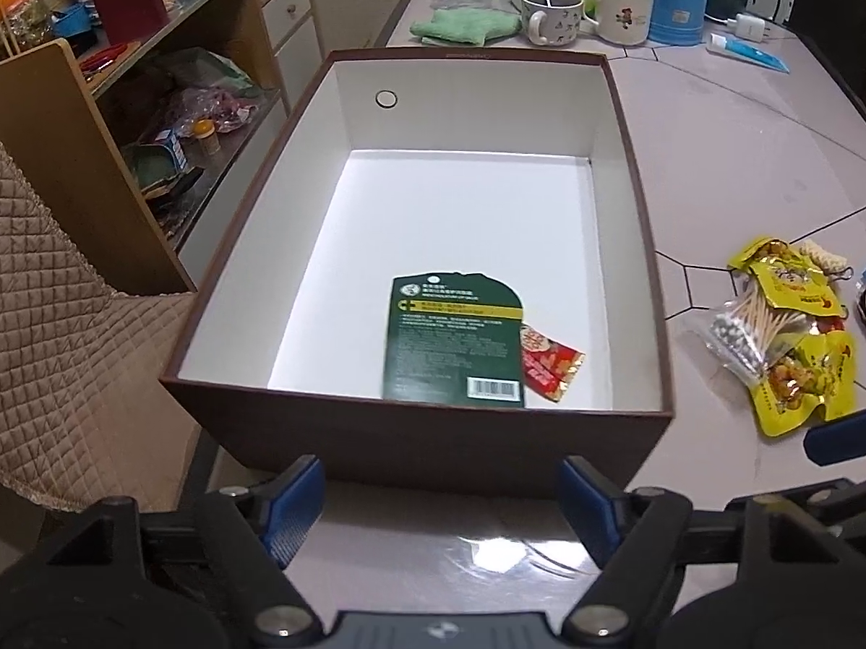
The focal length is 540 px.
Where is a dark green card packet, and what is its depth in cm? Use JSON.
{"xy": [452, 338], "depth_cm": 34.9}
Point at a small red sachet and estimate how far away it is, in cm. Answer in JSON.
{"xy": [549, 366], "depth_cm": 35.5}
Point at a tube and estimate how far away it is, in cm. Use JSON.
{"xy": [744, 53], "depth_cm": 63.0}
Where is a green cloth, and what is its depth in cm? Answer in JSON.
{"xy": [463, 23], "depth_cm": 64.8}
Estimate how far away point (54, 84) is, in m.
0.563
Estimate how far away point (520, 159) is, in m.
0.497
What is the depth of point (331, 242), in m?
0.446
